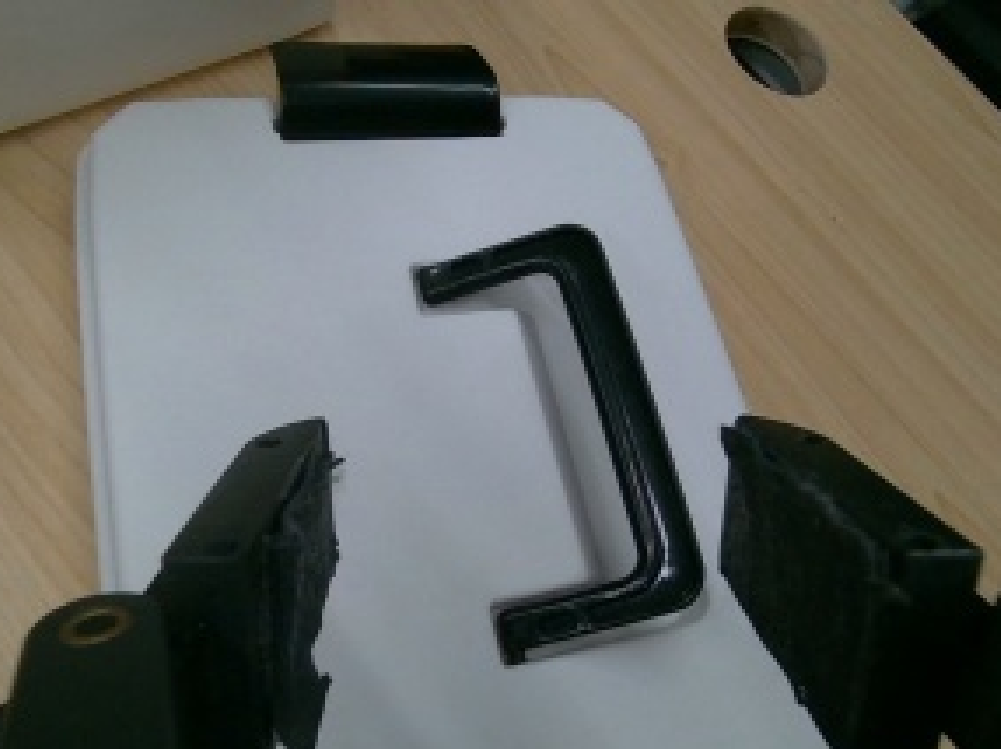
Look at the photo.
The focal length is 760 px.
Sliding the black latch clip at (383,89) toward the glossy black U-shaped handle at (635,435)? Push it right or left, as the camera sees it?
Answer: Right
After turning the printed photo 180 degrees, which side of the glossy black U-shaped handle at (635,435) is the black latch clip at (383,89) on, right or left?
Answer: Right
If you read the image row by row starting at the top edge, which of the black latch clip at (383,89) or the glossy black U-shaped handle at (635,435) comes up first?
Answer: The black latch clip
